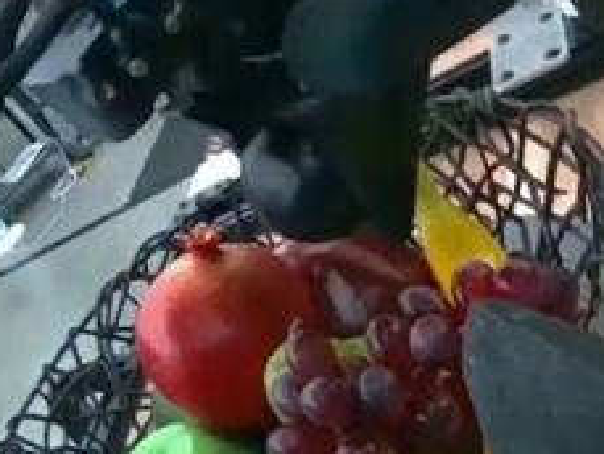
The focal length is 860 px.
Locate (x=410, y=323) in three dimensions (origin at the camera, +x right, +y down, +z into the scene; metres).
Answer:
(0.036, 0.034, 0.320)

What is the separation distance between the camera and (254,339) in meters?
0.357

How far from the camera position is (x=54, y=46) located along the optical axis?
0.264m

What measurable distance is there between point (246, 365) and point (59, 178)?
384.9 cm

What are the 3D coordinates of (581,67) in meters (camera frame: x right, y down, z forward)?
(0.163, -0.097, 0.554)

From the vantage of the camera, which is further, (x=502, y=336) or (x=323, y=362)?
(x=323, y=362)

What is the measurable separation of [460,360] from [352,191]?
6.9cm

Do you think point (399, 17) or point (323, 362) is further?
point (323, 362)

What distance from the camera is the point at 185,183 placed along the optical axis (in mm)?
3063

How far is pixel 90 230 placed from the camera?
10.729 ft

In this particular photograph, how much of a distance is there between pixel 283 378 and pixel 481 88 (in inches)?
13.69

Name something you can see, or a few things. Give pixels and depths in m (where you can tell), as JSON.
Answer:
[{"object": "round black woven-wire basket", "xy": [563, 215]}, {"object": "red toy fruit", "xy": [212, 328], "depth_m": 0.356}]

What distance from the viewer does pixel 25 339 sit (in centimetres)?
291.3

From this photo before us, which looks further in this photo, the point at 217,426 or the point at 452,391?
the point at 217,426

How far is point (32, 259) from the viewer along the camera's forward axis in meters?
3.445

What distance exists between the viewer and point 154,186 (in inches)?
127.12

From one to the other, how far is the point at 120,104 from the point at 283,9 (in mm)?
65

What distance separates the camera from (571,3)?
0.561 meters
